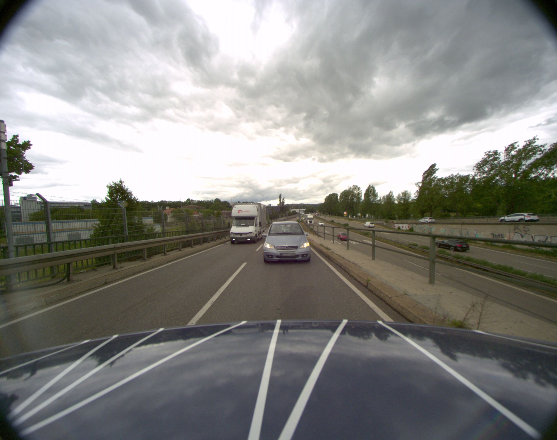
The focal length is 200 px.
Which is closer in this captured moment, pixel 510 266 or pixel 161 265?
pixel 161 265

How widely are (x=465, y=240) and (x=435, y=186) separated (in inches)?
979

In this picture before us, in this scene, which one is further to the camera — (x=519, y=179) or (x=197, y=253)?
(x=519, y=179)

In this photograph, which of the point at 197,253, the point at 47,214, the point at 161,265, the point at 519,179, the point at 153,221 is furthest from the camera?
the point at 519,179

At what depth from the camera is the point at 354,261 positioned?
7.12m

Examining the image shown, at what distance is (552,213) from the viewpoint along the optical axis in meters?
32.0

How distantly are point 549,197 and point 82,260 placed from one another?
56.4 metres

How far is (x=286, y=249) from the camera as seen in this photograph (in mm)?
6907

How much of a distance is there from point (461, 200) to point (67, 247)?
63862 mm

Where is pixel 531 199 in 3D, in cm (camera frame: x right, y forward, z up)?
(4915, 3808, 431)

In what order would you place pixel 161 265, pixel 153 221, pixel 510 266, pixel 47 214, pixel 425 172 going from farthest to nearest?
pixel 425 172
pixel 510 266
pixel 153 221
pixel 161 265
pixel 47 214

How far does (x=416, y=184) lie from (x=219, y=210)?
62080mm

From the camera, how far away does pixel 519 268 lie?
20.6 metres

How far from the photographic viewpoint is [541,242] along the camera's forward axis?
85.4 feet

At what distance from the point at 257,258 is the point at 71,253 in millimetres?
6062

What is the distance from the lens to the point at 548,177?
39.0m

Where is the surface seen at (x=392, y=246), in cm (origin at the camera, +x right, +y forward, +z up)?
(1922, 3328, -415)

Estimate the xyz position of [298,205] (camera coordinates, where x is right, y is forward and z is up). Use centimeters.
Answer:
(666, 6906, 599)

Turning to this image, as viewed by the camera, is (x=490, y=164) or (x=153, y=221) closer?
(x=153, y=221)

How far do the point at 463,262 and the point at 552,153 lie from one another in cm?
4028

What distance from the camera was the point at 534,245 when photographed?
1050 inches

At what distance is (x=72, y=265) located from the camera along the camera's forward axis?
15.9 ft

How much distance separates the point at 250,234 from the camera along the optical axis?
14.1 m
